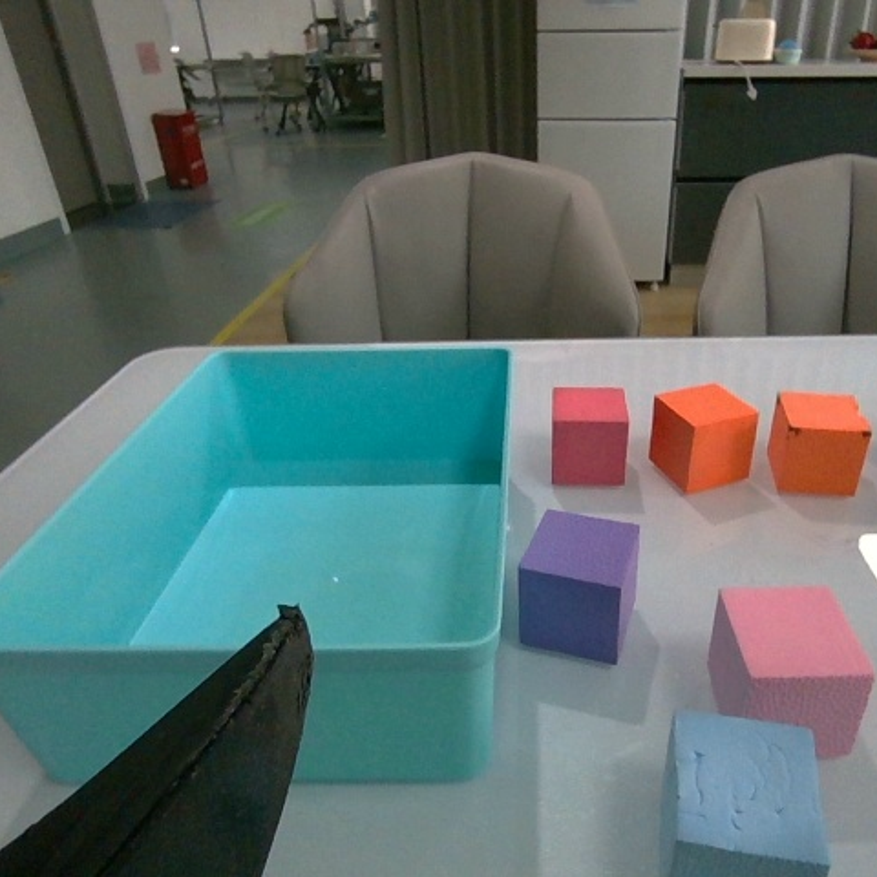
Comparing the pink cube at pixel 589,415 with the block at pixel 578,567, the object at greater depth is the pink cube.
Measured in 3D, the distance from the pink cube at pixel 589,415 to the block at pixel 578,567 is 186mm.
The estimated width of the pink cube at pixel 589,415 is 58mm.
